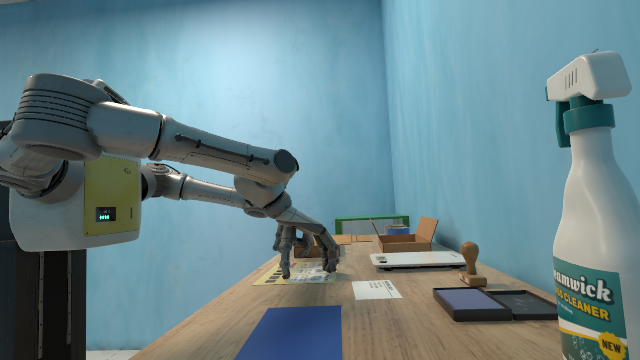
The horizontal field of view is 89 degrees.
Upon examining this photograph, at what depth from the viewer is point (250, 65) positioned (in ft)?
7.903

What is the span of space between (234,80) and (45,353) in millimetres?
1942

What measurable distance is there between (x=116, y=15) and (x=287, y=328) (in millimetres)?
2999

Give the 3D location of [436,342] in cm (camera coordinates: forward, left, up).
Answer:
(36.0, -12.8, -17.8)

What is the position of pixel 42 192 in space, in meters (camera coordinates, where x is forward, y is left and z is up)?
(0.754, 0.639, -0.029)

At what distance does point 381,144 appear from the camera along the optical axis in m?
2.280

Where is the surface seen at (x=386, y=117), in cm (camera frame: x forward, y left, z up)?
(229.1, -46.5, 43.7)

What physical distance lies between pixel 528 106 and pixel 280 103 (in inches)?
77.62

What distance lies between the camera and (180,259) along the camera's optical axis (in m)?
2.349

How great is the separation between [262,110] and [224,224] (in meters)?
0.864

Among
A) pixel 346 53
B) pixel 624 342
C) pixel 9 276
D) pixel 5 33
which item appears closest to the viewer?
pixel 624 342

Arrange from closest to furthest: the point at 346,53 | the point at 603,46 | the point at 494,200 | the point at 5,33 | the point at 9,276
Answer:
the point at 603,46 < the point at 494,200 < the point at 9,276 < the point at 346,53 < the point at 5,33

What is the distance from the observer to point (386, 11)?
2.117m

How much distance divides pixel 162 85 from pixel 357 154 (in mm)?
1549

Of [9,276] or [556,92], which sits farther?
[9,276]

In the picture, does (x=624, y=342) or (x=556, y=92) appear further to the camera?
(x=556, y=92)

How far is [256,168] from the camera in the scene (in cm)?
59.0

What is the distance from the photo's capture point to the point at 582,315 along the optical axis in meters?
0.253

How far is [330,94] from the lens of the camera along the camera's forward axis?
2.339 m

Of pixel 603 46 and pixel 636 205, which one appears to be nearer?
pixel 636 205

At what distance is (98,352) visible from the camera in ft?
7.611

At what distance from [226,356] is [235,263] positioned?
2.060m

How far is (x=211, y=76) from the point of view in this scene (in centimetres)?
243.0
